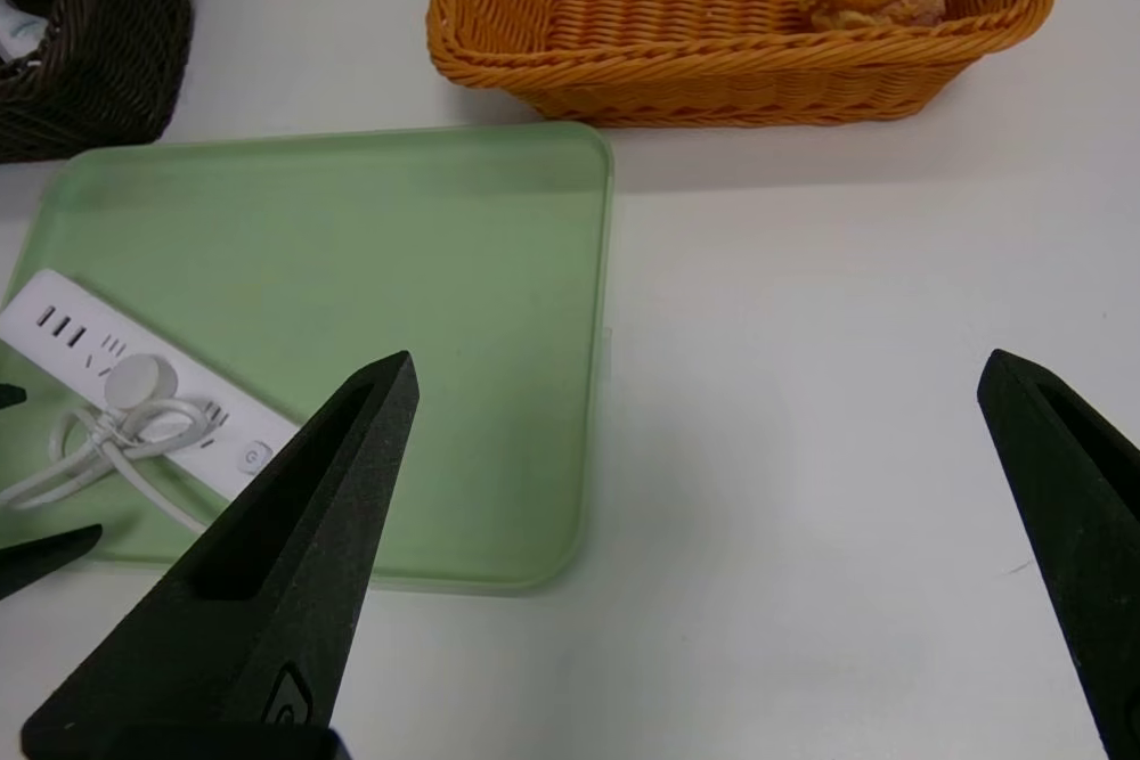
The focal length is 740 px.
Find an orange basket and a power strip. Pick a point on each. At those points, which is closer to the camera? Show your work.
Orange basket: pixel (618, 58), depth ≈ 34.7 cm
Power strip: pixel (60, 326), depth ≈ 41.4 cm
Depths: 34.7 < 41.4
Closer to the camera: orange basket
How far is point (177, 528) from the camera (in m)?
0.395
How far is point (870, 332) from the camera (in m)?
0.374
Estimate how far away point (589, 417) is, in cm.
37.7
